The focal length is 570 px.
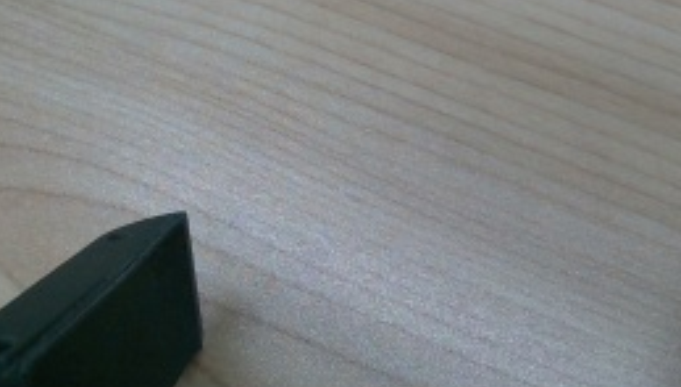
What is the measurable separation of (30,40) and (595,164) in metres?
0.125

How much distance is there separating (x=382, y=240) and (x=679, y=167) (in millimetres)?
59

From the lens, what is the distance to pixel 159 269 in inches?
2.99

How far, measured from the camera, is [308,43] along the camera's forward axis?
127 millimetres

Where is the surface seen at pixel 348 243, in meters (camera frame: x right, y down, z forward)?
(0.002, 0.009, 0.105)

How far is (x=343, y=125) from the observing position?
0.383ft

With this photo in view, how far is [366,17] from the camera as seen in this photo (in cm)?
12.9

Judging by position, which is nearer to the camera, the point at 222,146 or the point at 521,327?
the point at 521,327

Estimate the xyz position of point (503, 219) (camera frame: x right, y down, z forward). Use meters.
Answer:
(0.030, 0.005, 0.103)

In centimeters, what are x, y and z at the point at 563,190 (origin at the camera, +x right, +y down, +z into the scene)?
(4.2, 0.0, 10.4)

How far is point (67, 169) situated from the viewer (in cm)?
12.0

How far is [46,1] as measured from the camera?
14.2 cm

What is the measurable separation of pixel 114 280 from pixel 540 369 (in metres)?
0.065

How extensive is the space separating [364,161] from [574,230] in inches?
1.65

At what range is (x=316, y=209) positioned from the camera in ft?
0.357

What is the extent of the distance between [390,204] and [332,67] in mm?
35

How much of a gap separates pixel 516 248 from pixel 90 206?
0.080 meters

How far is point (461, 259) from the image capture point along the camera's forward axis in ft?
0.330

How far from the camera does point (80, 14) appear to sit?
13.9cm

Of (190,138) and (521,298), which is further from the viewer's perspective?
(190,138)

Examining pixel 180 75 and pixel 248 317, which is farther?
pixel 180 75
